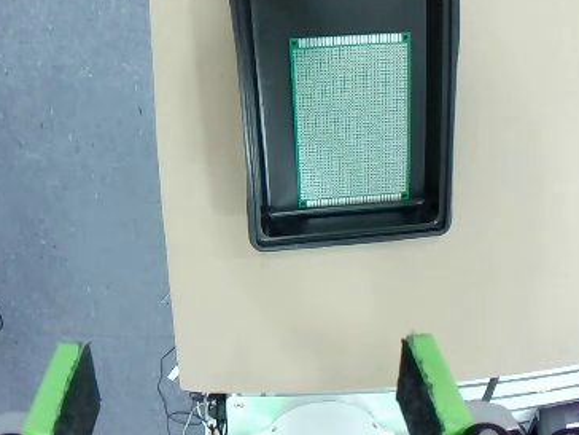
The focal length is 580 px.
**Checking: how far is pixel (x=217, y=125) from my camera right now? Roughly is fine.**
0.4 m

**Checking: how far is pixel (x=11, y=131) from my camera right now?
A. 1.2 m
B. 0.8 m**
A

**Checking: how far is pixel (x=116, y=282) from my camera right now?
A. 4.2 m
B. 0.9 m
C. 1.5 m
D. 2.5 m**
C

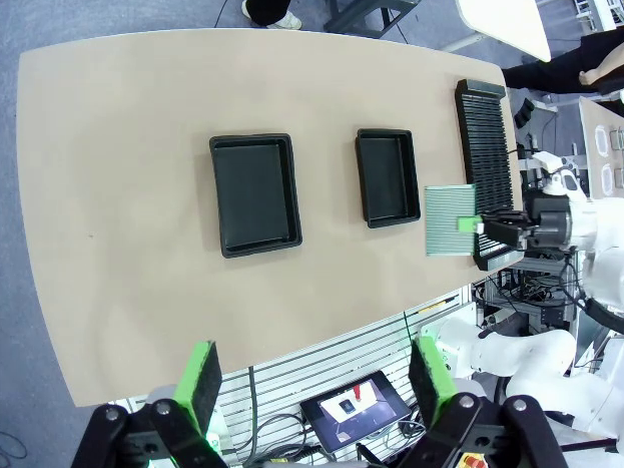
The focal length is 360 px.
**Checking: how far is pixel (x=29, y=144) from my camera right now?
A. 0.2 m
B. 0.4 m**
B

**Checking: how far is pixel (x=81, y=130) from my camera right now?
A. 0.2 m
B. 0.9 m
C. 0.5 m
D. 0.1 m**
C

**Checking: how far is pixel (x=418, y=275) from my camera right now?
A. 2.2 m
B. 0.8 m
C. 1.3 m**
B

